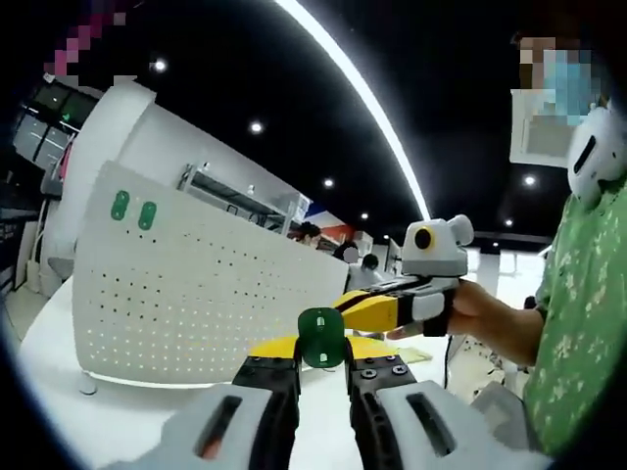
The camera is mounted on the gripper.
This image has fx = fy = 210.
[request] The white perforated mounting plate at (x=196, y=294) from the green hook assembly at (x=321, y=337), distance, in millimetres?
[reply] 306
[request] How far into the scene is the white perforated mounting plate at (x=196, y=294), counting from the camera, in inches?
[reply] 12.3
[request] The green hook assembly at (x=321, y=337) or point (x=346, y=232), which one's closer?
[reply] green hook assembly at (x=321, y=337)
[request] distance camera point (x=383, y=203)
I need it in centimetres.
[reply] 436.4
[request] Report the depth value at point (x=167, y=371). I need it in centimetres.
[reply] 24.8
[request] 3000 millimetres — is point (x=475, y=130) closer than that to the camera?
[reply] yes
